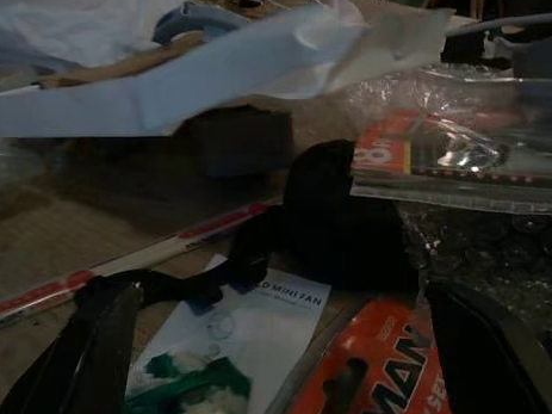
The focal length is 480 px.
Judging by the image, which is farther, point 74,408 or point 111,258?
point 111,258

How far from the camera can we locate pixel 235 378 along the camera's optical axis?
149mm

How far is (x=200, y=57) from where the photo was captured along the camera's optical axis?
6.59 inches

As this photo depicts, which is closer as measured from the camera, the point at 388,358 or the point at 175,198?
the point at 388,358

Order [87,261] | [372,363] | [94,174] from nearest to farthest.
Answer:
[372,363]
[87,261]
[94,174]

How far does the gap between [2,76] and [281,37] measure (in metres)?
0.167

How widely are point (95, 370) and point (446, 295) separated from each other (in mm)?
65

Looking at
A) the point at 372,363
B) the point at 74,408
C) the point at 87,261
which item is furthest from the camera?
the point at 87,261

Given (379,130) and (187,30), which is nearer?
(379,130)

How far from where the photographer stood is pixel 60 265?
19.3 cm

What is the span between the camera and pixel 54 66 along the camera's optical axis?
246mm

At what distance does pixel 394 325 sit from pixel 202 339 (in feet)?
0.212

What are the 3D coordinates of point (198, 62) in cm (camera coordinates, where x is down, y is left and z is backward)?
(-4.9, 2.7, -16.8)

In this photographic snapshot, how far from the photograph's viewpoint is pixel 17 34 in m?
0.236

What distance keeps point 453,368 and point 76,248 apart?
16.2 centimetres

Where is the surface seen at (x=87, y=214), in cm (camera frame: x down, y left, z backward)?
(0.3, 8.6, -22.0)

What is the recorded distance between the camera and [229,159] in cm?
24.0

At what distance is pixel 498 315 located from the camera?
0.282ft

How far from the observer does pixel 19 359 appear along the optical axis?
0.512 ft

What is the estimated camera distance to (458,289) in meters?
0.096

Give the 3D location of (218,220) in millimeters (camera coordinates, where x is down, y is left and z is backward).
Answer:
(6, 26, -219)

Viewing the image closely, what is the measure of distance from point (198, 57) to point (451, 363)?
125 millimetres
